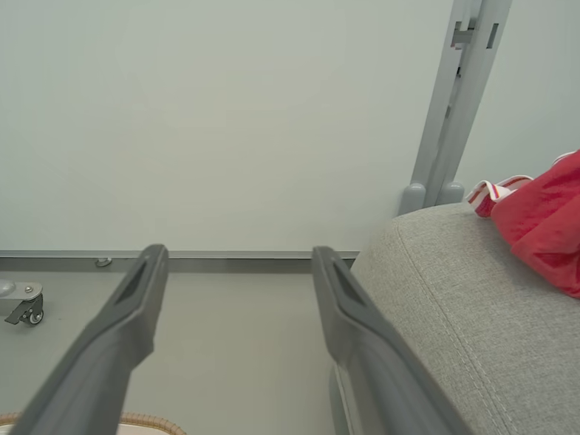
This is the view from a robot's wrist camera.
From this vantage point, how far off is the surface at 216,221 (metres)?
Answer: Roughly 0.73 m from the viewpoint.
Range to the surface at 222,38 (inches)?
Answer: The camera is 22 in from the surface at 222,38.
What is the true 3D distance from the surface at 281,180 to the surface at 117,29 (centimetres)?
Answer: Straight line: 37 cm.
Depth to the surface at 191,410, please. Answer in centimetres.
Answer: 55 cm, roughly.
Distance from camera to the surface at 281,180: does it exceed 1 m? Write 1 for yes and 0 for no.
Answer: 0
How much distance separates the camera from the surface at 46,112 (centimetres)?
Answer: 58 cm.
